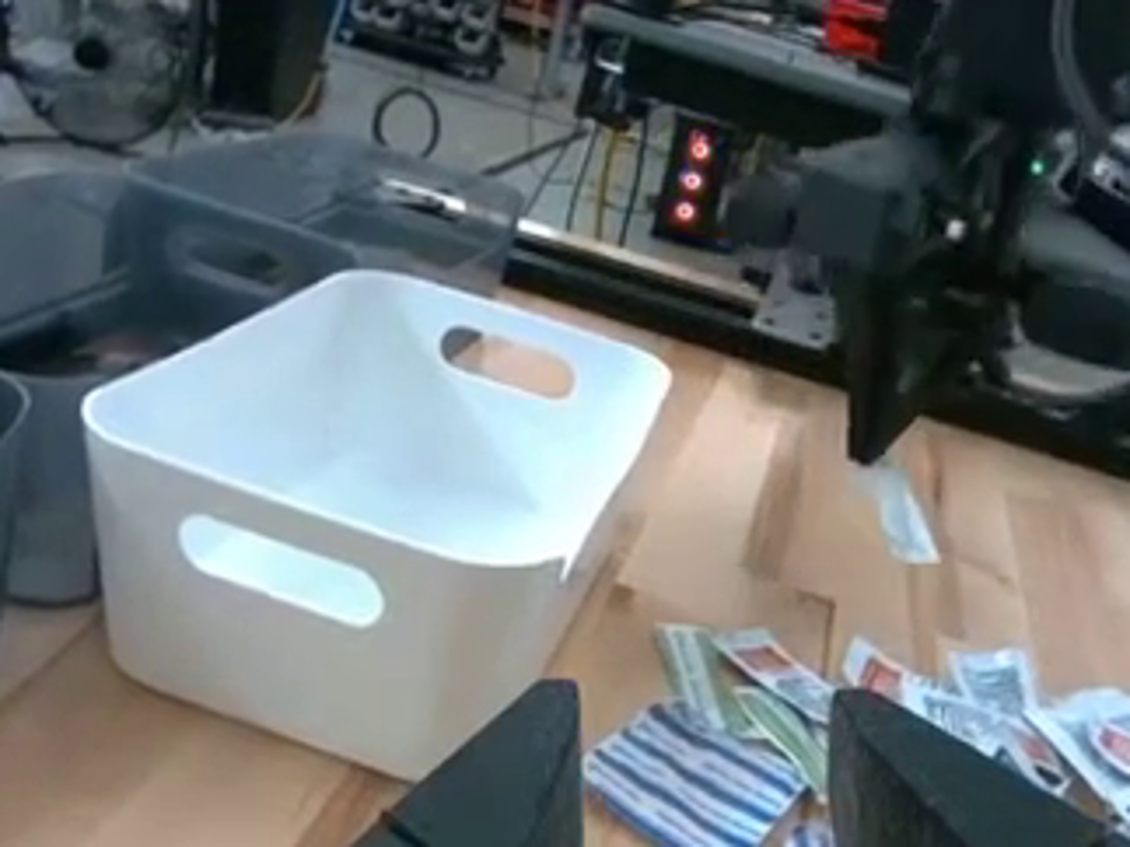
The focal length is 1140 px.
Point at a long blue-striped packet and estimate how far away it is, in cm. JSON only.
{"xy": [694, 785], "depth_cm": 36.0}
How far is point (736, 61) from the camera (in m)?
1.099
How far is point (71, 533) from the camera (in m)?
0.368
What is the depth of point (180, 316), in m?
0.557
